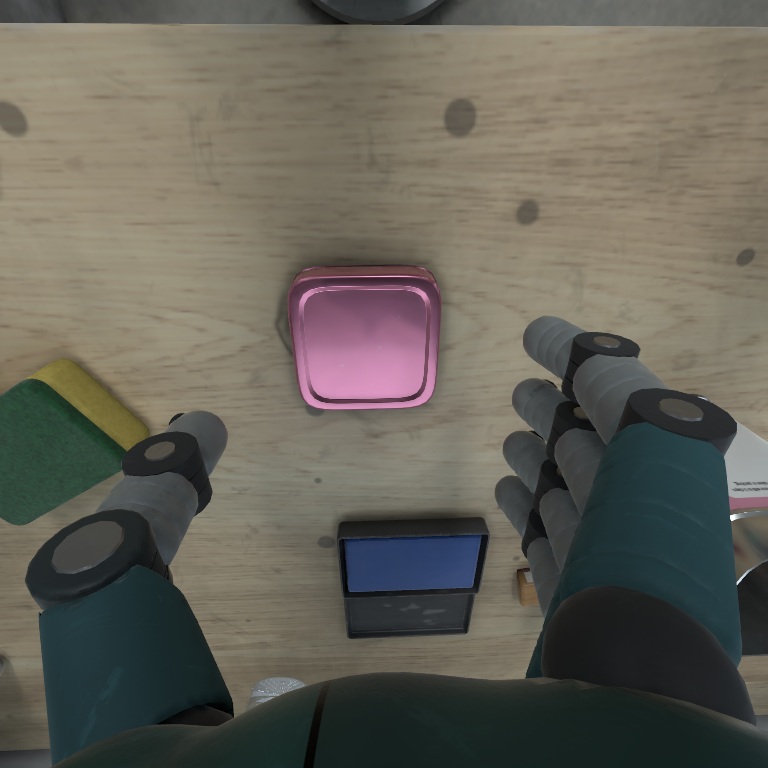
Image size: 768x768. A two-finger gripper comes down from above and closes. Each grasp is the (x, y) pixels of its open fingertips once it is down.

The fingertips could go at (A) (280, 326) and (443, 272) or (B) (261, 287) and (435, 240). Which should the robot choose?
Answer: A

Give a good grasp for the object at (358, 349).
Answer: [[282, 337], [447, 335]]

